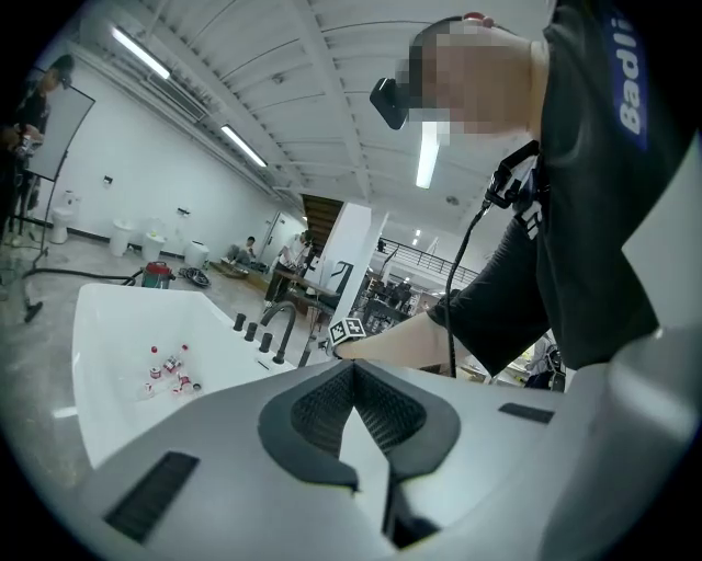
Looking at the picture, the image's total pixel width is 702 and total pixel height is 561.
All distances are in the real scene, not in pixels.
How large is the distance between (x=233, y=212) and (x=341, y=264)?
339.2cm

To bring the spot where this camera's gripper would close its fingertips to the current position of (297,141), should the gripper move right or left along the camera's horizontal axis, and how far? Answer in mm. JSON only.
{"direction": "left", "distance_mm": 974}

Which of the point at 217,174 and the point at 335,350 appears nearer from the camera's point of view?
the point at 335,350

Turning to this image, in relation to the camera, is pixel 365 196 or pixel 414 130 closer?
pixel 414 130

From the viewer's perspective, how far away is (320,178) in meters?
3.467

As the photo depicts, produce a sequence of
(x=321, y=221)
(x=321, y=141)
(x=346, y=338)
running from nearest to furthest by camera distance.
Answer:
(x=346, y=338) → (x=321, y=141) → (x=321, y=221)

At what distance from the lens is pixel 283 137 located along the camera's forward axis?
2321mm

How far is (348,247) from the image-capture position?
13.317 ft

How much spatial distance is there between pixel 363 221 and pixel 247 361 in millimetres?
4057

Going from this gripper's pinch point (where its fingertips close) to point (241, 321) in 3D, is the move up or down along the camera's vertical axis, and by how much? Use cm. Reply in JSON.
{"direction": "down", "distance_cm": 17.1}

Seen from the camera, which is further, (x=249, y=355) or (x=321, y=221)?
(x=321, y=221)

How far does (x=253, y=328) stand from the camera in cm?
73.1

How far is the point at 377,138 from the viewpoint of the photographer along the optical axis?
1.855 metres

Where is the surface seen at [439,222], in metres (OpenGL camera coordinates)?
(1.744, 1.118, -2.973)

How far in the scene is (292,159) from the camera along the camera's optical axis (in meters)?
2.983

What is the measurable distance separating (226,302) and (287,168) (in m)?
2.997

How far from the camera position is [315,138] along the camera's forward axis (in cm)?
220.3

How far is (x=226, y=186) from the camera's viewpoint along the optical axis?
3.307m

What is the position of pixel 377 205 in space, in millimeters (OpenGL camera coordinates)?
(547, 1542, -3261)

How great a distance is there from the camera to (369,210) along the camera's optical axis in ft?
13.515

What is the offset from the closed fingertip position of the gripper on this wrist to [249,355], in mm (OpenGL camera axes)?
(-464, -290, -520)

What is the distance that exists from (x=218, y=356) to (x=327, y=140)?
10.028ft

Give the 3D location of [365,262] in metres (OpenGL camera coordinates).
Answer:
(0.276, 0.324, -3.206)

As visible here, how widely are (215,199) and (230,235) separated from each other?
1.102m

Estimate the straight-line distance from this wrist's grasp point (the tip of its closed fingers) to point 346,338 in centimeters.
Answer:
36.9

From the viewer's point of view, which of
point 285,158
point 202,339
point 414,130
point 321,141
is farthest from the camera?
point 285,158

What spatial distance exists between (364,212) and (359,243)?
0.841 metres
